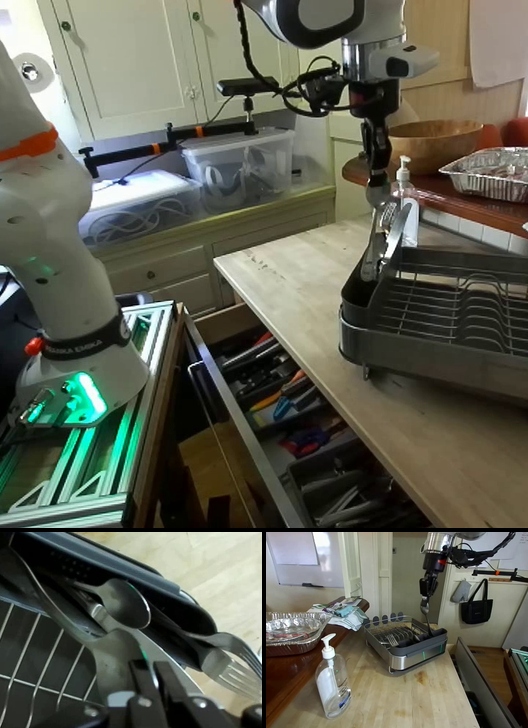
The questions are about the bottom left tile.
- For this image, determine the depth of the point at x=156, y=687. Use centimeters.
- 14.5 cm.
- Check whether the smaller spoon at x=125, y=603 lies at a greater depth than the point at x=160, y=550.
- No.
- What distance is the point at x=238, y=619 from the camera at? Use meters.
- 0.539 m.
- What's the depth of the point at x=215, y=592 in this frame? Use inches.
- 20.2 in.
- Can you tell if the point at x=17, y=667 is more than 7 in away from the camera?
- Yes.
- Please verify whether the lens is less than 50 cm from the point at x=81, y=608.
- Yes.
